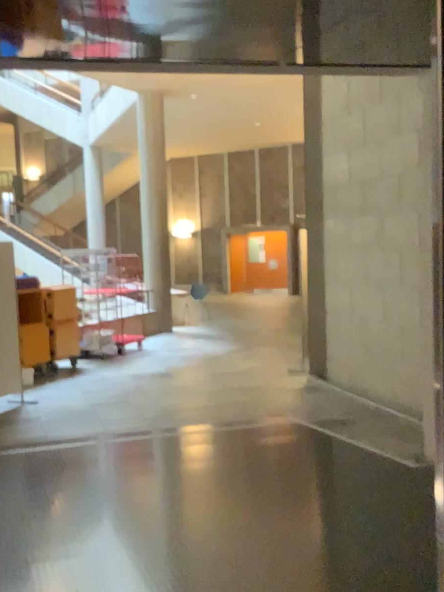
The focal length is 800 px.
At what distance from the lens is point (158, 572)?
147 inches

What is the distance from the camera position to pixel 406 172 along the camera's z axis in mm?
1201

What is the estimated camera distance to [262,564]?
12.4 ft

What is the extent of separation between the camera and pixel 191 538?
407cm

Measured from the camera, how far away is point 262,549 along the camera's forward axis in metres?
3.96

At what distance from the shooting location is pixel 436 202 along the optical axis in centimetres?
112

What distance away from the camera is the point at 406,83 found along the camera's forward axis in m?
1.17
